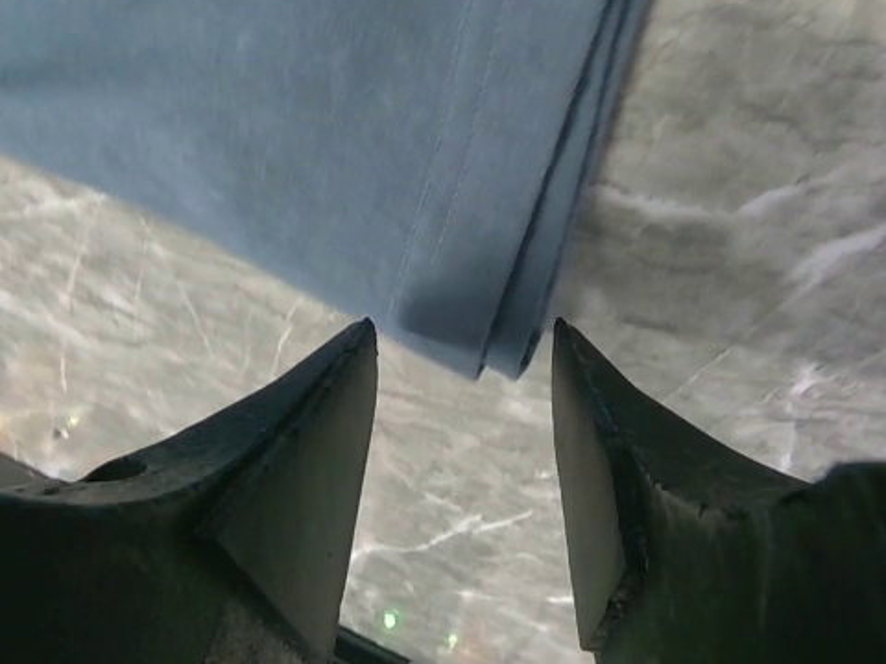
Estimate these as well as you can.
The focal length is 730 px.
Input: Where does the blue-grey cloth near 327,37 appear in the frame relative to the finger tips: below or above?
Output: above
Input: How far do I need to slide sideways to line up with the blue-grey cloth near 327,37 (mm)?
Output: left by 24 millimetres
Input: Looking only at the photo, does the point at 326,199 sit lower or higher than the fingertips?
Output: higher
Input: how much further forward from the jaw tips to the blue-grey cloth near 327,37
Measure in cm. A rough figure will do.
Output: 3 centimetres
